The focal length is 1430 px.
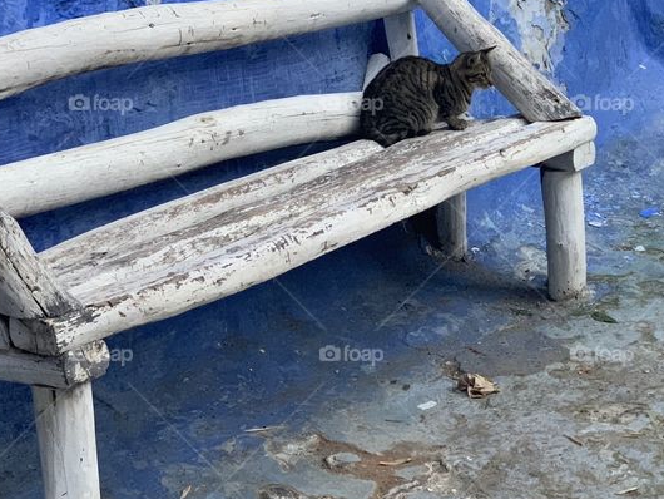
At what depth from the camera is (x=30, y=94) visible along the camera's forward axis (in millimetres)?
3798

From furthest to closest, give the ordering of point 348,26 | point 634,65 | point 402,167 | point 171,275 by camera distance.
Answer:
point 634,65, point 348,26, point 402,167, point 171,275

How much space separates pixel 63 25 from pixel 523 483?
165 cm

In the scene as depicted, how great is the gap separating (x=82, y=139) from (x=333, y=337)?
110 centimetres

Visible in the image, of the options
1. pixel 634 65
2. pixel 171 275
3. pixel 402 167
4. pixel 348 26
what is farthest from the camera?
pixel 634 65

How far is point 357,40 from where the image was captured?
195 inches

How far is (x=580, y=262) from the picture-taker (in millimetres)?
4858

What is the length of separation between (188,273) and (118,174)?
0.64m

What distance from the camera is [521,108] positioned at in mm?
4704

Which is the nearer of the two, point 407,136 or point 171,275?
point 171,275

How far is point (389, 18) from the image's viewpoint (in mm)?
4995

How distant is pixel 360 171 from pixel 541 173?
849 mm

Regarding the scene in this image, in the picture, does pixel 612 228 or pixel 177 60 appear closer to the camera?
pixel 177 60

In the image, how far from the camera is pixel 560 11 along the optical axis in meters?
5.99

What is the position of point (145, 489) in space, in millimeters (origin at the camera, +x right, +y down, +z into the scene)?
(-475, 611, 3690)

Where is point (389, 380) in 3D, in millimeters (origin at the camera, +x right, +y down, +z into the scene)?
(171, 393, 4337)

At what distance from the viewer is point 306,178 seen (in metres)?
4.21

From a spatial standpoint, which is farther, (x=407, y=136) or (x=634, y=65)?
(x=634, y=65)

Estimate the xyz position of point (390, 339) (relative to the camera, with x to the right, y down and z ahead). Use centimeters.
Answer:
(19, 29, 461)

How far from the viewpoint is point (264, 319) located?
4.54 meters

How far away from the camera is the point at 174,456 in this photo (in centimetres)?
384

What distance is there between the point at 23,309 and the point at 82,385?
205mm
